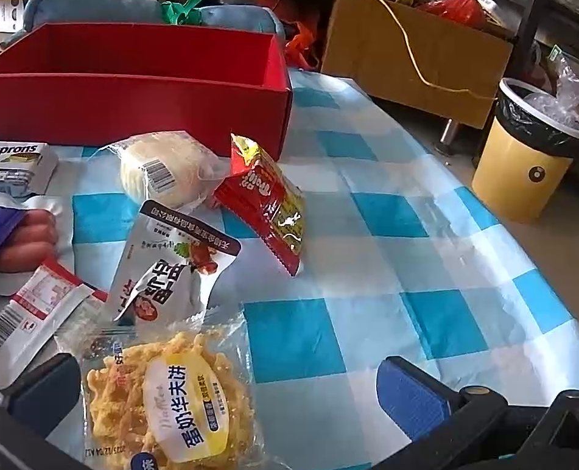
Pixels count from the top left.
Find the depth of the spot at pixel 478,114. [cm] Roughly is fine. 102 cm
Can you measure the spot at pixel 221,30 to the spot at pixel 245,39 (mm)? 29 mm
